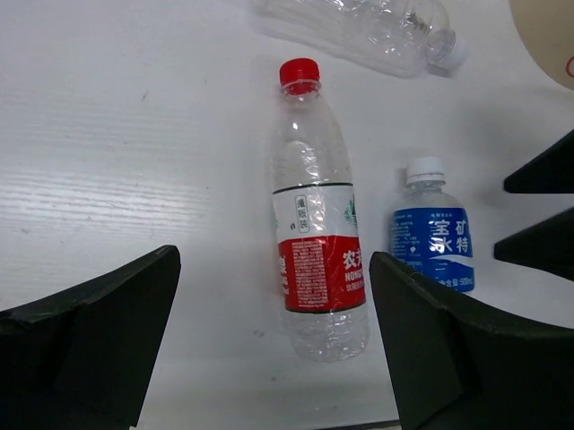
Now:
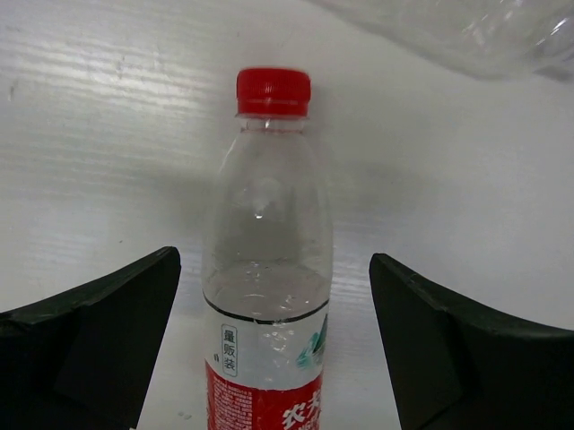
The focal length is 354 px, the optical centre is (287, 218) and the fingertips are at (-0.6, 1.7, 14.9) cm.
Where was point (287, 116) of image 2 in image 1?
[311, 83]
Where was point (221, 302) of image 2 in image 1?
[293, 180]
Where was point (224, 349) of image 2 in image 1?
[298, 214]
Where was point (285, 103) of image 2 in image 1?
[309, 75]
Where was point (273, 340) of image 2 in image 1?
[330, 198]
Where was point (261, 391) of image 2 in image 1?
[327, 237]
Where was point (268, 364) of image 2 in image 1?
[329, 215]
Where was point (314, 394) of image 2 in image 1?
[358, 249]
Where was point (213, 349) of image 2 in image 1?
[288, 222]
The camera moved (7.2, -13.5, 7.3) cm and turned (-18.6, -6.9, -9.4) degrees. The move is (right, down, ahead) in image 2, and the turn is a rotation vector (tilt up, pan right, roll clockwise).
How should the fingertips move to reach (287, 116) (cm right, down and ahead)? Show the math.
Match in image 1: (311, 83)
Lens distortion: small
Corrected for the turn = (311, 83) rotated by (18.6, 6.9, 9.4) degrees = (402, -67)
Shift in y = -67 - 116 = -183 px
Pixels from centre = -67 - 218 = -285 px
Depth = (focal length * move down - pixels from centre * move ahead) / shift = (354 * (-13.5) - (-285) * 7.3) / (-183) = (-4779 - (-2080.5)) / (-183) = -2698.5 / (-183) = 14.7 cm
Right of the camera = (x - centre x) * depth / focal length = (287 - 287) * 14.7 / 354 = 0.0 cm
Down from the camera = (y - centre y) * depth / focal length = (116 - 218) * 14.7 / 354 = -4.2 cm
Offset = (right, down, depth) - fingertips = (0.0, -4.2, 14.7) - (-0.6, 1.7, 14.9) = (0.6, -5.9, -0.2) cm
Between the fingers? no
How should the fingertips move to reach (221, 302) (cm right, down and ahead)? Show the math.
Match in image 1: (293, 180)
Lens distortion: small
Corrected for the turn = (293, 180) rotated by (18.6, 6.9, 9.4) degrees = (356, 60)
Shift in y = 60 - 302 = -242 px
Pixels from centre = 60 - 218 = -158 px
Depth = (focal length * move down - pixels from centre * move ahead) / shift = (354 * (-13.5) - (-158) * 7.3) / (-242) = (-4779 - (-1153.4)) / (-242) = -3625.6 / (-242) = 15.0 cm
Right of the camera = (x - centre x) * depth / focal length = (221 - 287) * 15.0 / 354 = -2.8 cm
Down from the camera = (y - centre y) * depth / focal length = (302 - 218) * 15.0 / 354 = 3.6 cm
Offset = (right, down, depth) - fingertips = (-2.8, 3.6, 15.0) - (-0.6, 1.7, 14.9) = (-2.2, 1.9, 0.1) cm
Between the fingers? maybe
